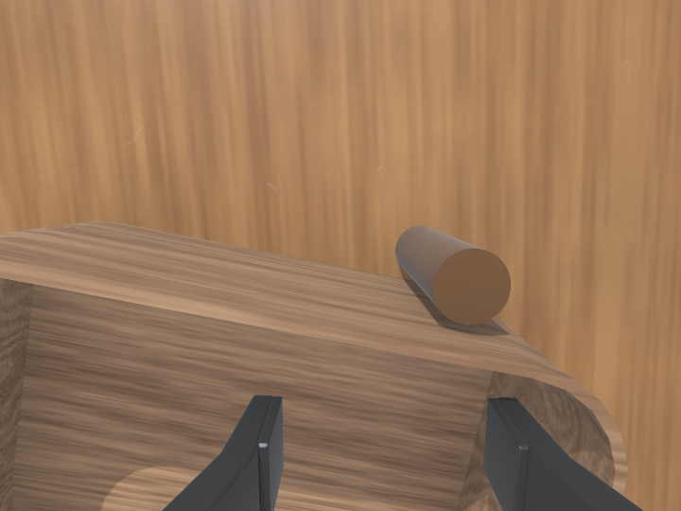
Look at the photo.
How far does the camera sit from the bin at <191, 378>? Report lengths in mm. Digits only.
181
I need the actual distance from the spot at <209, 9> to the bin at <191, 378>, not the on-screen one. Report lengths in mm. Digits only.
139
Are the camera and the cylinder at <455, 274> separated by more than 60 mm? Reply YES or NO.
YES
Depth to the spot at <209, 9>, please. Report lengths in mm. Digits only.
164
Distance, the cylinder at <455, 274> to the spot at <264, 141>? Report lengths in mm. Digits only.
95
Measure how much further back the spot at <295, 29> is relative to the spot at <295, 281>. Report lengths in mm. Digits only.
30
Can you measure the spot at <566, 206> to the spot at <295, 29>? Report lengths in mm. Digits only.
122
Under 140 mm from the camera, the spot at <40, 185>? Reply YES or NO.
NO
